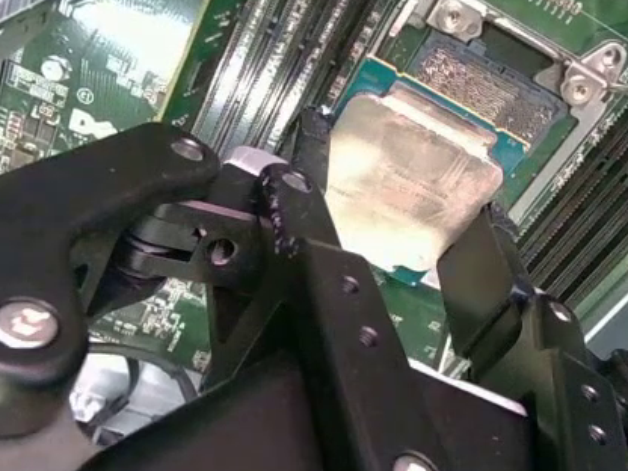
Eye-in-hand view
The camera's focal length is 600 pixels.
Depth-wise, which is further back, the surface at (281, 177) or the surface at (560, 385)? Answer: the surface at (281, 177)
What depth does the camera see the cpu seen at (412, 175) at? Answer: 142 mm
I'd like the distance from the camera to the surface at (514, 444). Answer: 84 mm
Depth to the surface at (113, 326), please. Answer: 249 mm
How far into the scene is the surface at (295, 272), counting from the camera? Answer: 89 mm
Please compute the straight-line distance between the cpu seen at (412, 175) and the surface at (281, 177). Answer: 41 mm
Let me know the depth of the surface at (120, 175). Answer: 92 mm
